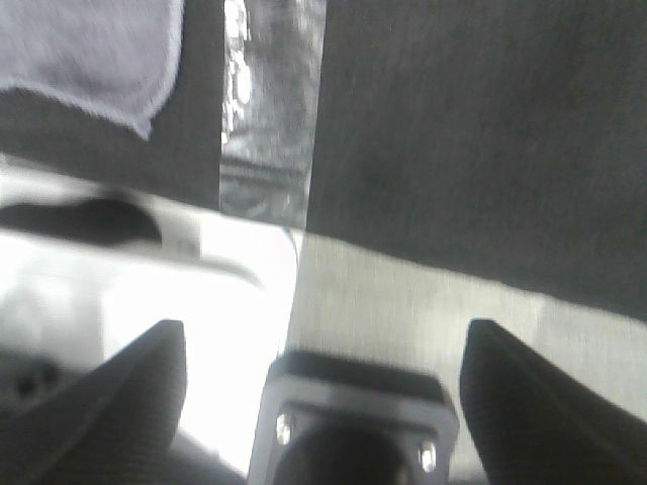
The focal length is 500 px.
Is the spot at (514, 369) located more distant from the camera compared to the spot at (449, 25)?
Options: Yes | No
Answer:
No
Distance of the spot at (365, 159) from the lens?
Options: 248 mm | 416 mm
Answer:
248 mm
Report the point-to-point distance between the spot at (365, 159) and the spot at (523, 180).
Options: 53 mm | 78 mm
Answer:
78 mm
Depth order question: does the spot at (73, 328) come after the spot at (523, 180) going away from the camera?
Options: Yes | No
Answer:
Yes
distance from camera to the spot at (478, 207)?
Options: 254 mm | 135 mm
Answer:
254 mm
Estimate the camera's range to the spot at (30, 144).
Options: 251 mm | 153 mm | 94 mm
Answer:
251 mm
